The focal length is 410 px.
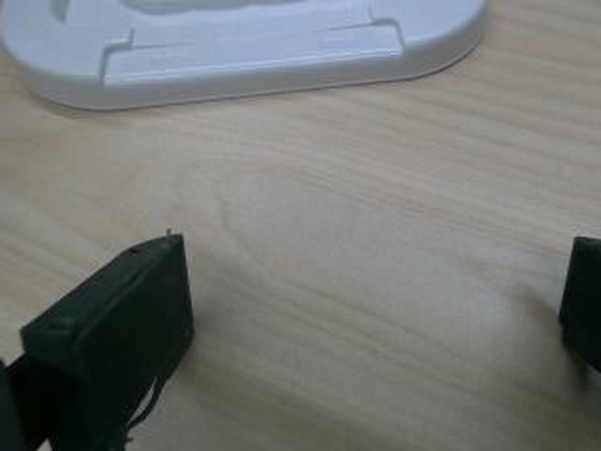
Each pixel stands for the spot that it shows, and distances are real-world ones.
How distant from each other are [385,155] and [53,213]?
95 mm

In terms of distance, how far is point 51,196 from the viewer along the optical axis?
122 millimetres

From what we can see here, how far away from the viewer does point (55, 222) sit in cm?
11.8

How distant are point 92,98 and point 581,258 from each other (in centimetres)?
13.9

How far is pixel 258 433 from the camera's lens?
0.088 metres

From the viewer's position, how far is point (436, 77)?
13.2 cm

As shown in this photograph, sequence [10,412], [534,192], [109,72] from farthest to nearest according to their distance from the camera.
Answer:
[109,72], [534,192], [10,412]

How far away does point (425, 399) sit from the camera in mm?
88

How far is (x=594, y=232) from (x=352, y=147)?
2.79 inches

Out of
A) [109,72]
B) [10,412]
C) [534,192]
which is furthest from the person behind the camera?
[109,72]

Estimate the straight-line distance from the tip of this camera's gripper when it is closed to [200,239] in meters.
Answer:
0.046

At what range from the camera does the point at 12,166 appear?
5.07 inches

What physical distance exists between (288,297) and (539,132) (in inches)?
3.59

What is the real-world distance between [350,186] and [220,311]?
0.048 metres

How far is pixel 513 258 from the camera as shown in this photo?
10.1 cm

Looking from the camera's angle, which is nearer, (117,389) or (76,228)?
(117,389)

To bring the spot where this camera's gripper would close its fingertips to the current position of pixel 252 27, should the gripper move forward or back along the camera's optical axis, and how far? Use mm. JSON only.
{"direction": "forward", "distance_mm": 28}

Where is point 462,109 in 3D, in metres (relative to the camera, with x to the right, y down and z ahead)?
(0.052, -0.037, 0.125)

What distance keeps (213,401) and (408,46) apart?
0.114 meters

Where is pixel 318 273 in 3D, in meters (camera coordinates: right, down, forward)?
(0.005, 0.012, 0.104)

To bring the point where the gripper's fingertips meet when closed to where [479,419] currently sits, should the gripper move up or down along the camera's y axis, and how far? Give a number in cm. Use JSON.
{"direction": "down", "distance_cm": 3.6}

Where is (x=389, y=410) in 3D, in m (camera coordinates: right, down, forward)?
(0.020, 0.040, 0.088)

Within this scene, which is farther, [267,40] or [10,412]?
[267,40]

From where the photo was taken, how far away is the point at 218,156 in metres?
0.124

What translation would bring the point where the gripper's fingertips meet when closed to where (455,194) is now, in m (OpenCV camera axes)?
(0.024, -0.015, 0.000)

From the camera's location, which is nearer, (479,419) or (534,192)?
(479,419)

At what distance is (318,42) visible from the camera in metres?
0.130
